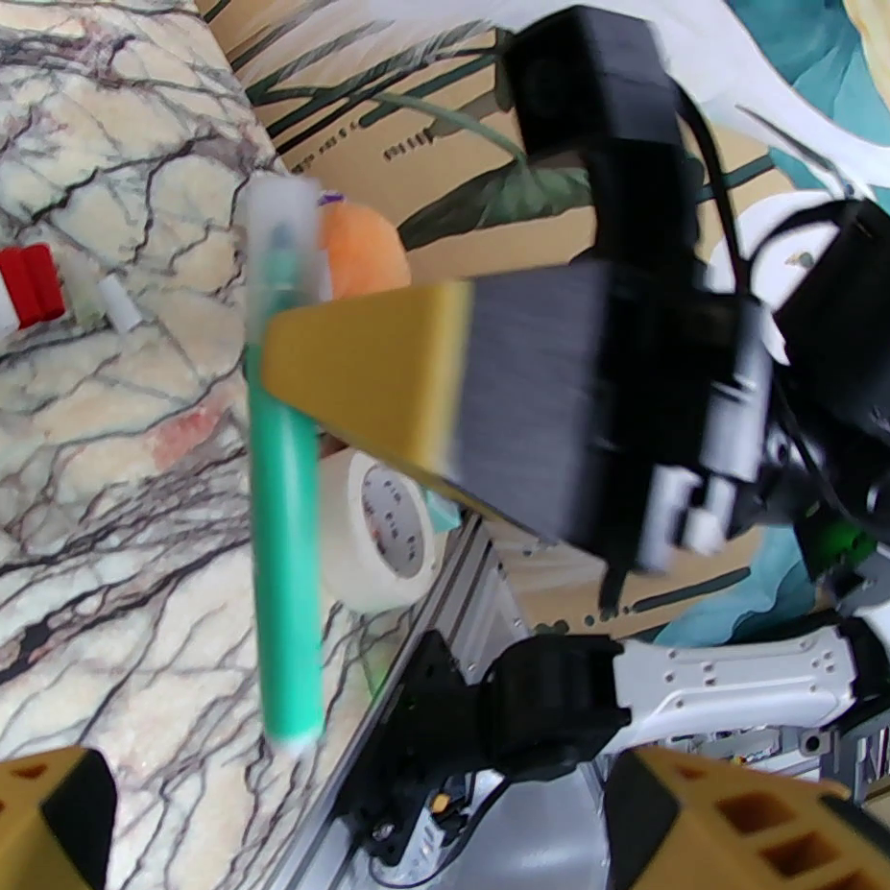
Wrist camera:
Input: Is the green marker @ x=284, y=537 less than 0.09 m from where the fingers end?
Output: yes
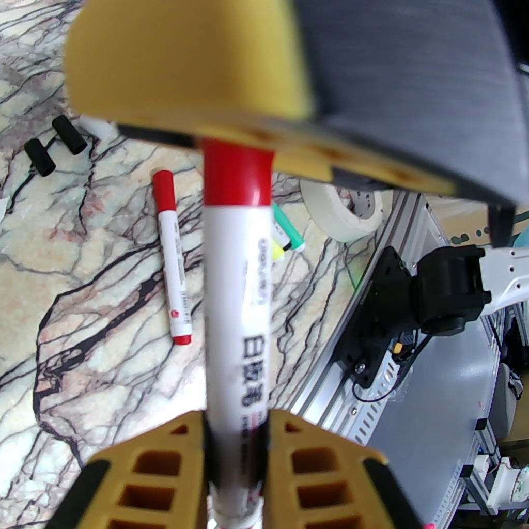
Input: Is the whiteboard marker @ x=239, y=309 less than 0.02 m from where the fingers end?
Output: no
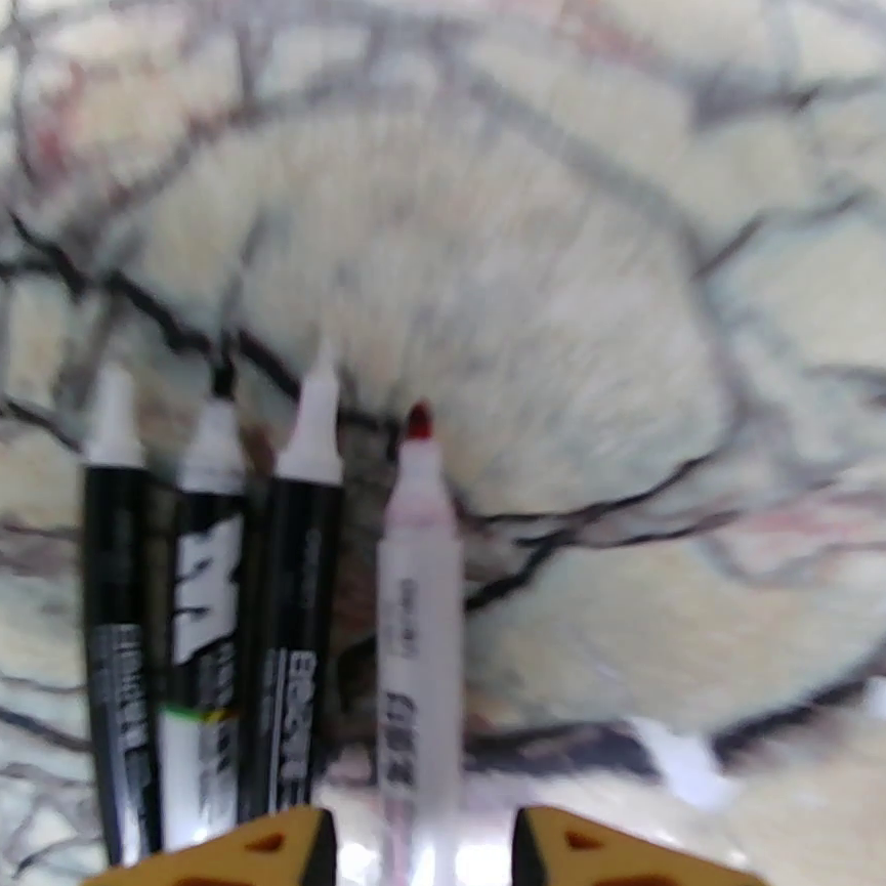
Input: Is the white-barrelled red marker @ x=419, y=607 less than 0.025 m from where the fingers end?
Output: no
